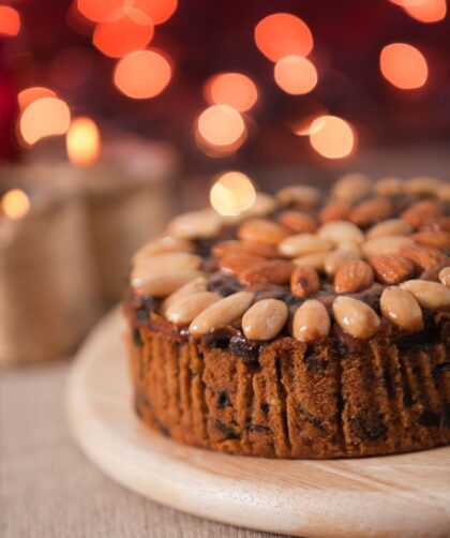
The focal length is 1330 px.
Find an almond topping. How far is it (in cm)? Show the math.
Position in the image: (222, 312)
Edges: (190, 330), (253, 294)
Apparent span = sqrt((253 - 190)**2 + (330 - 294)**2) = 73 px
True span ~ 2.2 cm
Distance = focal length * true span / apparent span = 1330 * 2.2 / 73 = 40.1 cm
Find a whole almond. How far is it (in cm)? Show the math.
Position in the image: (164, 283)
Edges: (135, 290), (200, 273)
Apparent span = sqrt((200 - 135)**2 + (290 - 273)**2) = 67 px
True span ~ 2.2 cm
Distance = focal length * true span / apparent span = 1330 * 2.2 / 67 = 43.7 cm
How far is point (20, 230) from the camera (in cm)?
55.6
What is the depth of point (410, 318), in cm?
39.2
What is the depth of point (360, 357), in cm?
39.4
